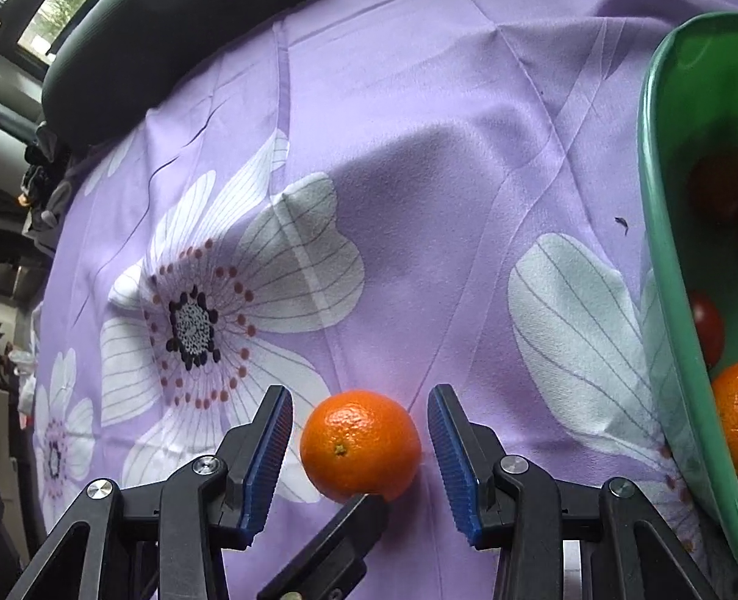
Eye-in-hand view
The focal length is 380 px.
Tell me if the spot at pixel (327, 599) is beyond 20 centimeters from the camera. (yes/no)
No.

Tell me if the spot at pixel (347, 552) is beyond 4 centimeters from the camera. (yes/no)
Yes.

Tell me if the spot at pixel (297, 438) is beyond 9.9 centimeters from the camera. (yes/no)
Yes.

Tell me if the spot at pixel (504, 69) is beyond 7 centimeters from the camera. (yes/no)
Yes.

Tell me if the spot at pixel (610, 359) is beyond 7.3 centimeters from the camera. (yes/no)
Yes.

